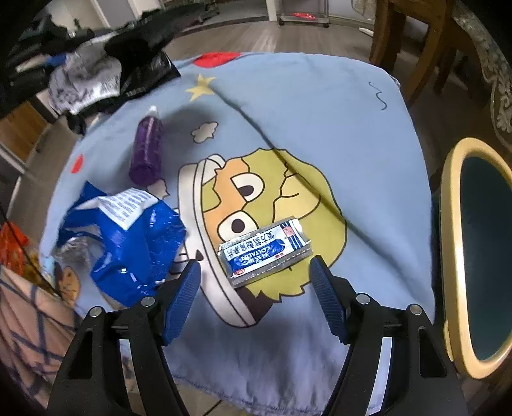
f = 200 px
Q: Is pulling the medicine packet @ x=266, y=251 to the right in the photo a way to move it away from the blue wrapper @ x=128, y=237?
A: yes
Q: Suppose the picture is spun 180°: on which side of the blue wrapper @ x=128, y=237 does the medicine packet @ x=266, y=251 land, right or left?
A: left
